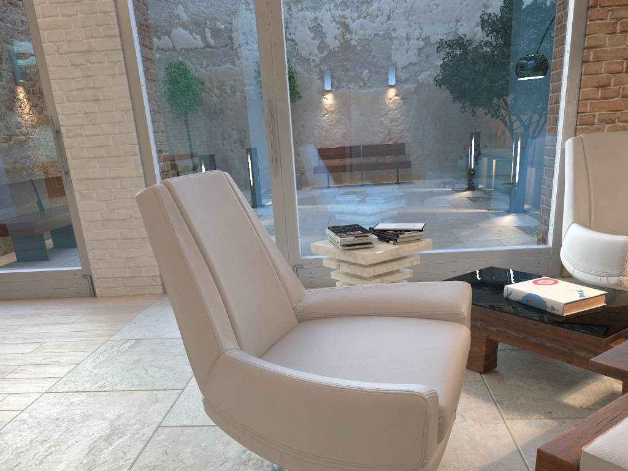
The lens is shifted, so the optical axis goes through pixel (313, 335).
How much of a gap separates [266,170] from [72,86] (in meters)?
1.43

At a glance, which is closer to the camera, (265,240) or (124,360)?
(265,240)

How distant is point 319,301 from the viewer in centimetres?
207

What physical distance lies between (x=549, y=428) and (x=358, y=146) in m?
2.48

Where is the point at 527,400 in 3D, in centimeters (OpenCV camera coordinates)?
(89, 27, 223)

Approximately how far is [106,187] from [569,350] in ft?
10.8

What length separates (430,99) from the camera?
3614 millimetres

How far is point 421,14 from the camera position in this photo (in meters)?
3.44

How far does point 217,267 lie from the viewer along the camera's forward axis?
5.51 feet

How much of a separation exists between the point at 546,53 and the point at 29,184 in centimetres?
376

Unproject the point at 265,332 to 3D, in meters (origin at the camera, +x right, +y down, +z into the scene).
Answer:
(-0.17, -0.01, 1.88)

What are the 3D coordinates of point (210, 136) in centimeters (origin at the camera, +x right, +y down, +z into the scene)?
(-74, -142, 381)

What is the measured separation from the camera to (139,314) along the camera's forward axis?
12.2ft

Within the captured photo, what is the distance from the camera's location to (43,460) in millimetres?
2034

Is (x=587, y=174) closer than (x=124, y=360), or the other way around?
(x=124, y=360)

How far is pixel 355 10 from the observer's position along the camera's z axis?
3465mm

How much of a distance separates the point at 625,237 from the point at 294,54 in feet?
7.79

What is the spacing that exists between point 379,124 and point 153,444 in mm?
2702

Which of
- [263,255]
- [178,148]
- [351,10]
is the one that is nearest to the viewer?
[263,255]

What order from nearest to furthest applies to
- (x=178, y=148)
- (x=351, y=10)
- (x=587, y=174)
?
(x=587, y=174)
(x=351, y=10)
(x=178, y=148)

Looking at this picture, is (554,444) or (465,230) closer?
(554,444)

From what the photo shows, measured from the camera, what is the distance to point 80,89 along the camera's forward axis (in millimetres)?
3674

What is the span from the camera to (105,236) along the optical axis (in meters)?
4.03
